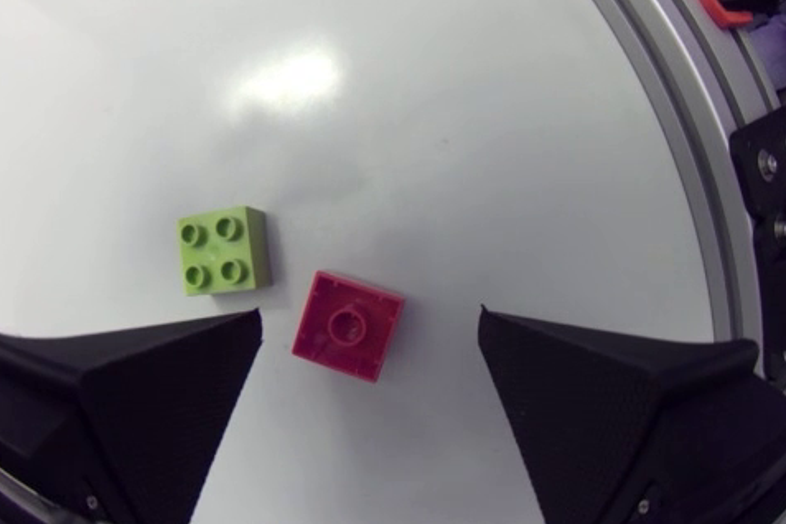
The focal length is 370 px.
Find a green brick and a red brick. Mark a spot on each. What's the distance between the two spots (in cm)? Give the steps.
Green brick: pixel (223, 251), depth ~ 13.4 cm
Red brick: pixel (348, 325), depth ~ 12.9 cm
Gap in the image plane ~ 5.4 cm
Depth gap = 13.4 - 12.9 = 0.5 cm
Total distance = sqrt(gap in the image plane**2 + depth gap**2) = sqrt(5.4**2 + 0.5**2) = 5.4 cm
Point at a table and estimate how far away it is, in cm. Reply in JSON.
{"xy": [353, 104], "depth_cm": 15.3}
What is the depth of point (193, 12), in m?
0.166
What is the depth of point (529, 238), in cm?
14.2
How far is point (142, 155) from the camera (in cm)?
16.1
